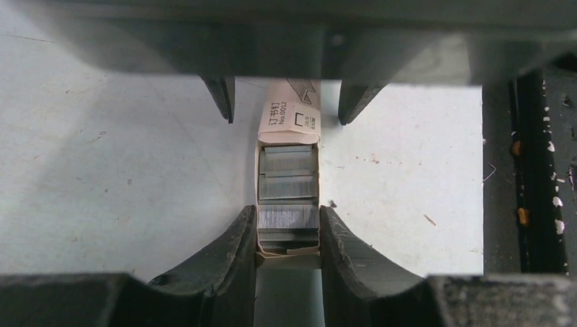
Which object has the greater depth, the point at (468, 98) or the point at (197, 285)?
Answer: the point at (468, 98)
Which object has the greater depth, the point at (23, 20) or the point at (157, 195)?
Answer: the point at (23, 20)
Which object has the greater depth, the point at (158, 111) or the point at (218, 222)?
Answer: the point at (158, 111)
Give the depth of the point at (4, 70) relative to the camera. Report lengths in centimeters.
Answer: 19.3 centimetres
